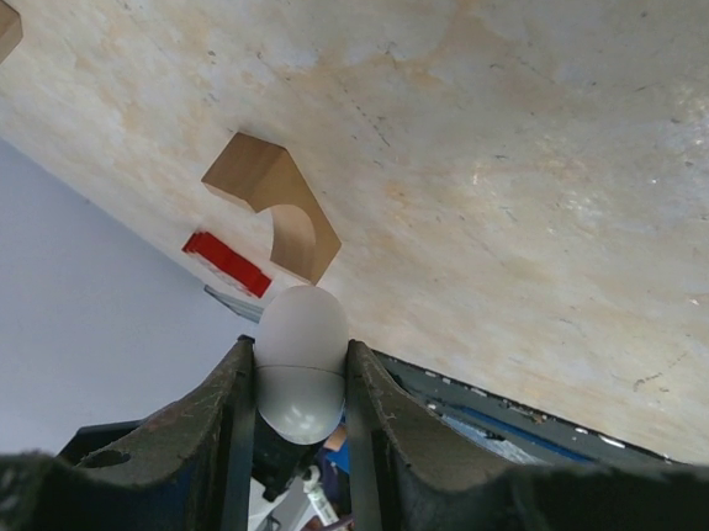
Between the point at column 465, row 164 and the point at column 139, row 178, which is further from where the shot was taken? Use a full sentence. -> In terms of distance to the camera, between the point at column 139, row 178 and the point at column 465, row 164 the larger belongs to the point at column 139, row 178.
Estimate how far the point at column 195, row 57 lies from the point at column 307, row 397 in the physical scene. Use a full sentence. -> The straight-line distance between the point at column 307, row 397 and the point at column 195, row 57 is 11.3 cm.
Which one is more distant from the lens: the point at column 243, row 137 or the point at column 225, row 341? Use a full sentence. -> Comparing the point at column 243, row 137 with the point at column 225, row 341, the object at greater depth is the point at column 225, row 341.
